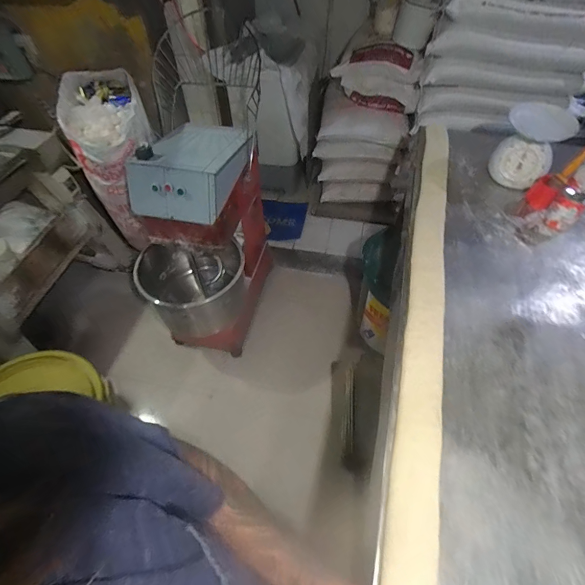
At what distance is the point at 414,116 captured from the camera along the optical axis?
1.769m

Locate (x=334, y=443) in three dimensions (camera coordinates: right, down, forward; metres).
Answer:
(0.170, 0.608, 1.405)

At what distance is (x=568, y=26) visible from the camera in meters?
1.374

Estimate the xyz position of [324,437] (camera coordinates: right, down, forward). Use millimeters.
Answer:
(130, 595, 1437)

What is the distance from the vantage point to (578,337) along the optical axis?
0.826 m

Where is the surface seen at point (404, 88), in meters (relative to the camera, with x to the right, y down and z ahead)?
(0.552, -1.007, 1.744)

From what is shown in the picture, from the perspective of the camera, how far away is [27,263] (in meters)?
1.565

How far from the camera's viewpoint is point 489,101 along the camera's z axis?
1.624m

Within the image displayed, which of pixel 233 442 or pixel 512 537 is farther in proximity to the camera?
pixel 233 442

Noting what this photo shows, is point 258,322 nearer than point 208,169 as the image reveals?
No

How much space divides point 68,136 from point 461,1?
5.360 ft

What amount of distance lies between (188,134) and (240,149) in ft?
0.728

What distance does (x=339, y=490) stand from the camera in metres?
1.258

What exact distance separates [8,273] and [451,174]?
69.68 inches

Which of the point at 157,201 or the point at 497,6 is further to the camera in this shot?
the point at 497,6

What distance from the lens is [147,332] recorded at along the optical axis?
5.914 ft

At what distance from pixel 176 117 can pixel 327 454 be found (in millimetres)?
1486

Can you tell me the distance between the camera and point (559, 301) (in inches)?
36.33

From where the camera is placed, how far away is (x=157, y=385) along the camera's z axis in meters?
1.675

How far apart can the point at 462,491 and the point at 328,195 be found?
5.988 feet

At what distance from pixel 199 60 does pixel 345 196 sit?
41.14 inches

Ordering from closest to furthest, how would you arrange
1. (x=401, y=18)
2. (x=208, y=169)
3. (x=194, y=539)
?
(x=194, y=539), (x=208, y=169), (x=401, y=18)

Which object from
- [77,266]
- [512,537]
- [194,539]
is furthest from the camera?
[77,266]
